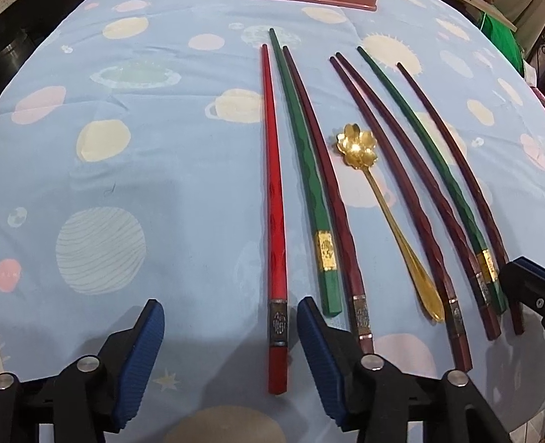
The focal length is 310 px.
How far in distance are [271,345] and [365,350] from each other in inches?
1.66

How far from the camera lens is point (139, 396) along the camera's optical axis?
0.075 m

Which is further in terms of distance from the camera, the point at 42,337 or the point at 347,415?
the point at 42,337

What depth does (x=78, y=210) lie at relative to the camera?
13.4 centimetres

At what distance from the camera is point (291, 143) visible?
0.567 feet

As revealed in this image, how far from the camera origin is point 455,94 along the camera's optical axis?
23.6 cm

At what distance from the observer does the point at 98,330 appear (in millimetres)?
110

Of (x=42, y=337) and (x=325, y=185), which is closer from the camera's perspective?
(x=42, y=337)

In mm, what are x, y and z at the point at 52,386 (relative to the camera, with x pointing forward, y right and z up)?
(59, -59, -47)

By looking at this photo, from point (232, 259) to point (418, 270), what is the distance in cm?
9.5

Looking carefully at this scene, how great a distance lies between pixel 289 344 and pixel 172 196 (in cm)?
9.0

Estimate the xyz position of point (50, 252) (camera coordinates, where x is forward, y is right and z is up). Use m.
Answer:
(0.121, -0.109, -0.016)

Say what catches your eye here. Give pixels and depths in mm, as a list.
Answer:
- bright red chopstick [273, 219]: 146 mm
- gold flower-bowled spoon [357, 147]: 170 mm
- blue planet-print cloth [109, 179]: 145 mm

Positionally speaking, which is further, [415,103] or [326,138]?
[415,103]

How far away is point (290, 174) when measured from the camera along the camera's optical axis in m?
0.162

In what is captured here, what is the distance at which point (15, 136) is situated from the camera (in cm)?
15.0

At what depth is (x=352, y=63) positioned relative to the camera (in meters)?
0.227
